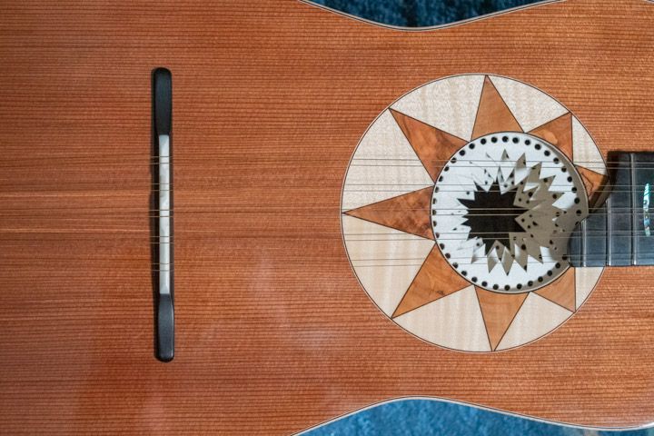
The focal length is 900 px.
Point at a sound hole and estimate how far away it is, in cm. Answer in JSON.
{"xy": [508, 212], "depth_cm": 47.3}
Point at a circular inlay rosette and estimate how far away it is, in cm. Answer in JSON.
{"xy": [472, 211], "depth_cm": 47.2}
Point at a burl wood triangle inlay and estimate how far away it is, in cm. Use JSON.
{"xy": [401, 213], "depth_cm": 46.8}
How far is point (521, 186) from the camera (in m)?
0.474
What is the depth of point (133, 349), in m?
0.459
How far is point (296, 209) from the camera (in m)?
0.464
